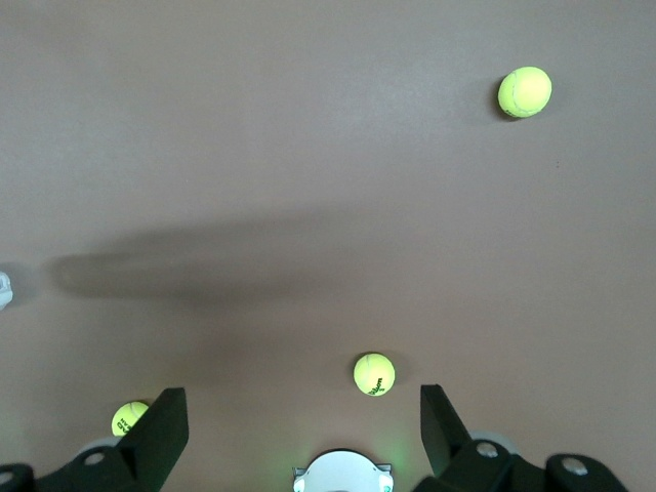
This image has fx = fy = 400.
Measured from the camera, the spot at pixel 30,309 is 27.8 inches away.
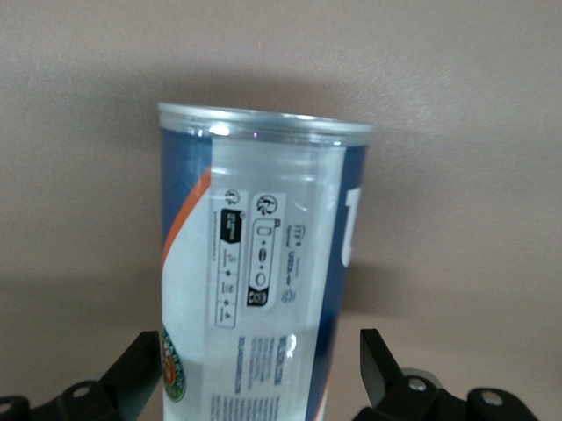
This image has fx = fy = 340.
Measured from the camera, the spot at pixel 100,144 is 6.4 inches away.
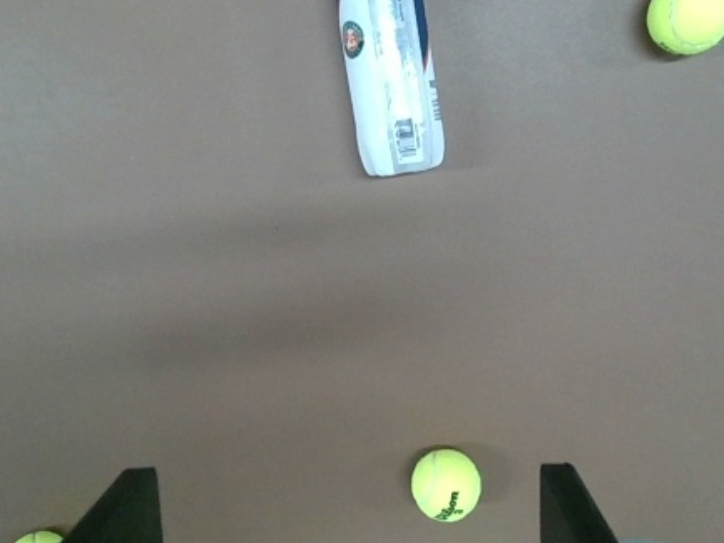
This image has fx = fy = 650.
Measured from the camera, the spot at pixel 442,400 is 26.1 inches away.
